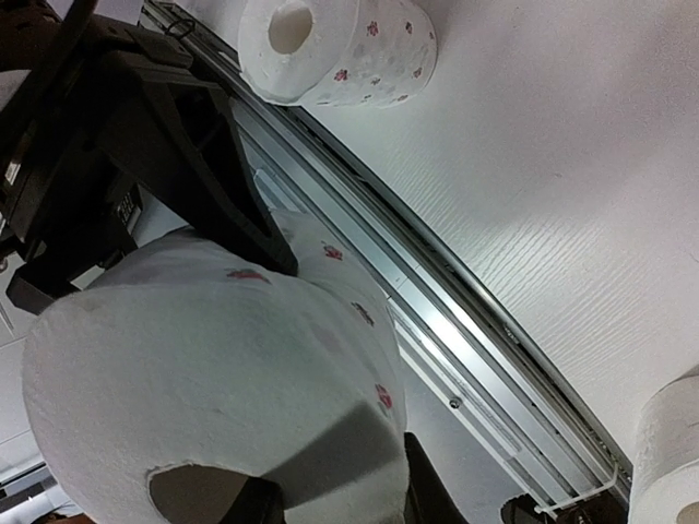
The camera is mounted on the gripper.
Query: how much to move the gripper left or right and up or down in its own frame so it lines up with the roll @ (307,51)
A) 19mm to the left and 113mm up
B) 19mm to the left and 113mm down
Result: A
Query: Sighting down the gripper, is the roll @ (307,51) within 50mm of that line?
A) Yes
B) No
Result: B
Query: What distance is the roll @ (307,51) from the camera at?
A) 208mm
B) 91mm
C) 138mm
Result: A
